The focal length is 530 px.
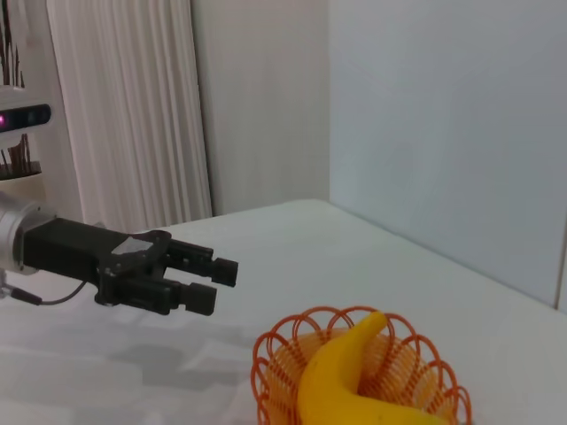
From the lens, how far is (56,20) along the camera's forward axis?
55.53 inches

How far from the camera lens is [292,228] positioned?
0.706 metres

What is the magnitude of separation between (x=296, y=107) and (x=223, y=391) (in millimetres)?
771

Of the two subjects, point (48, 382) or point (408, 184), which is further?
point (408, 184)

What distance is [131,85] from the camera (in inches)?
60.40

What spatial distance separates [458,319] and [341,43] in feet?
1.364

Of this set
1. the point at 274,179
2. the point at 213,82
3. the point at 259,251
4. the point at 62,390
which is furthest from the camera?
the point at 213,82

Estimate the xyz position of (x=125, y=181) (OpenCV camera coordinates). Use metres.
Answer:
(-0.489, -0.095, 1.605)

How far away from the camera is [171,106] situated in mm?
1585

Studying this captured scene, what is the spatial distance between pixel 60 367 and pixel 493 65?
1.494 ft

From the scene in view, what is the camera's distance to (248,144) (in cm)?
135.9

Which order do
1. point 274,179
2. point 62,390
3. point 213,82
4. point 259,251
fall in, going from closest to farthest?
point 62,390
point 259,251
point 274,179
point 213,82

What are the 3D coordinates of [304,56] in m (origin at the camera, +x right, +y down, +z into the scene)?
(0.028, -0.297, 1.015)

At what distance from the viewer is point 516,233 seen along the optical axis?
0.506 meters

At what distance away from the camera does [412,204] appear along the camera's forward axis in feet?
2.094

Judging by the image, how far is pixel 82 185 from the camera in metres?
1.569

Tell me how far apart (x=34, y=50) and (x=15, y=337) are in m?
1.284

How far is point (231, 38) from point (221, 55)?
0.087 meters

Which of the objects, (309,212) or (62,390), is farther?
(309,212)

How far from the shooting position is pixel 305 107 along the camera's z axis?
1.040m

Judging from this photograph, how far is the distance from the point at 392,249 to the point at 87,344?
0.341 meters

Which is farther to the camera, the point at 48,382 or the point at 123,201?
the point at 123,201

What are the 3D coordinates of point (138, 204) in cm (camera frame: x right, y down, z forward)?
(-45.9, -2.9, 163.7)
